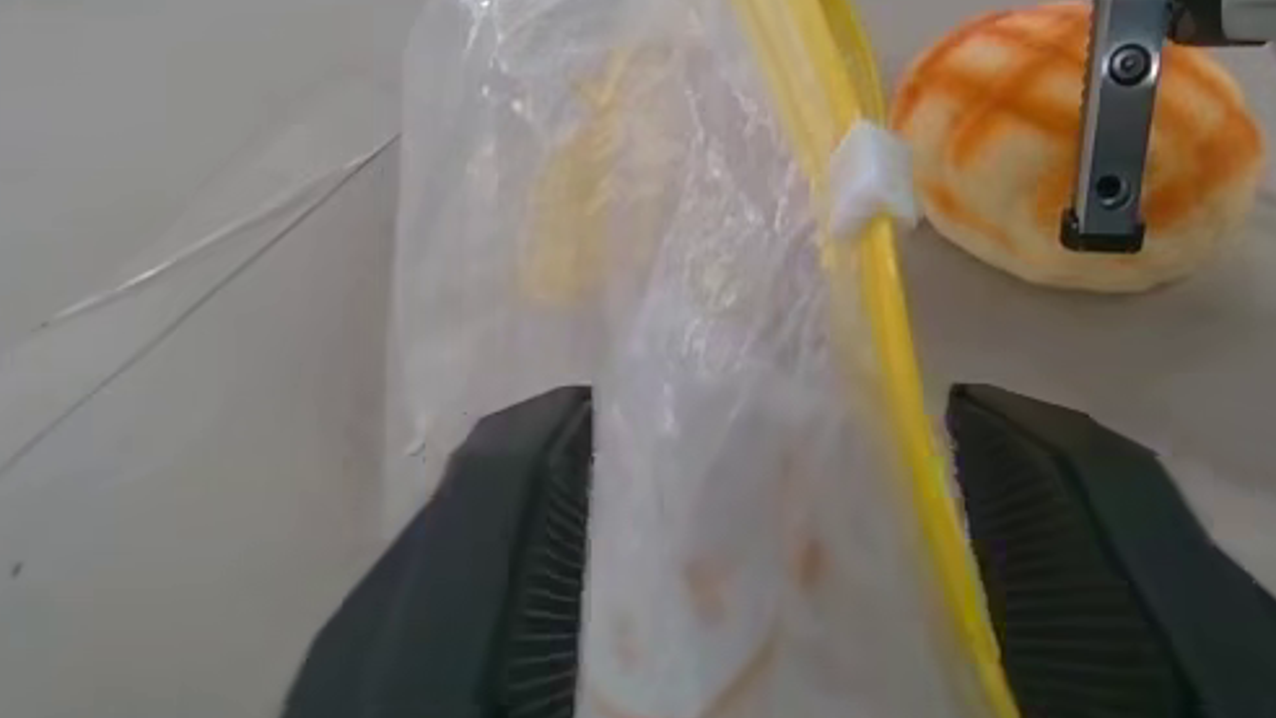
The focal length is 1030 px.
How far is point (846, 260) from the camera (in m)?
0.09
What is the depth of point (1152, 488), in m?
0.07
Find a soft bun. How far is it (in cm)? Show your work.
Location: (989, 136)
Opposite edges: (902, 82), (1244, 218)
Span in the image = sqrt((1244 - 902)**2 + (218 - 82)**2) = 368 px
True span ~ 8.9 cm
Depth = focal length * true span / span in the image = 1030 * 8.9 / 368 = 24.9 cm
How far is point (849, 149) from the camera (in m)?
0.09
